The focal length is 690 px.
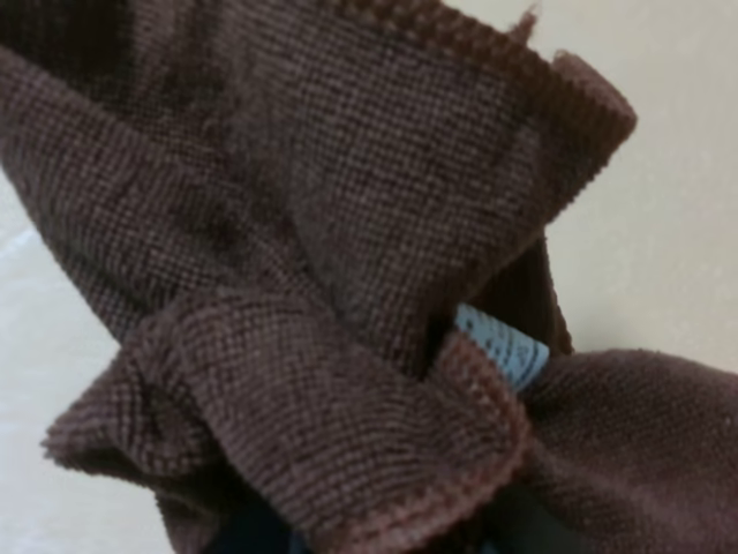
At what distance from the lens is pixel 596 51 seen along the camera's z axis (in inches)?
9.13

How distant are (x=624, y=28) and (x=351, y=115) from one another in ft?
0.617

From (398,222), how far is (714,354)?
152 millimetres

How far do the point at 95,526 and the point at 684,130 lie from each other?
0.218m

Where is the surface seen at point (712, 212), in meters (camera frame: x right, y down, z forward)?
(0.102, -0.020, 0.208)

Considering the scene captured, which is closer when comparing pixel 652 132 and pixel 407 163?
pixel 407 163

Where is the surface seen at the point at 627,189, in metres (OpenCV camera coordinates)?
(0.081, -0.028, 0.216)

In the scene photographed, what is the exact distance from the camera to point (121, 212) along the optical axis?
0.273ft

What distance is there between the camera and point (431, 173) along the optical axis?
0.257 ft

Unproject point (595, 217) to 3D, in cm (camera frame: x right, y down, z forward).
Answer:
(7.1, -2.0, 21.6)

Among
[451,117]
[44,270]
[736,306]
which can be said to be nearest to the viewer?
[451,117]

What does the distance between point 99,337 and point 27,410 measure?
0.033 meters

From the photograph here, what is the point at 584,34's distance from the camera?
9.25 inches

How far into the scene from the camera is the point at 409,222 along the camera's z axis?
0.260ft

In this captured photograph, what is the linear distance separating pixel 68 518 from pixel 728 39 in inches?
10.03

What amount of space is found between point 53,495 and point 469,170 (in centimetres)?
19.7

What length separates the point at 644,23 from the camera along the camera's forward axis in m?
0.230

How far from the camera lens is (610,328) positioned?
204 millimetres

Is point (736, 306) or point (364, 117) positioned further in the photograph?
point (736, 306)

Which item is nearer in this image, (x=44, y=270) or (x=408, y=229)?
(x=408, y=229)

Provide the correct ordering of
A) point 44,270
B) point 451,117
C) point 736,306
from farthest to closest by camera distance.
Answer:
point 44,270 → point 736,306 → point 451,117

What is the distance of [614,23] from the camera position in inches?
9.17

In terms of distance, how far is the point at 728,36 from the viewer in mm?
221
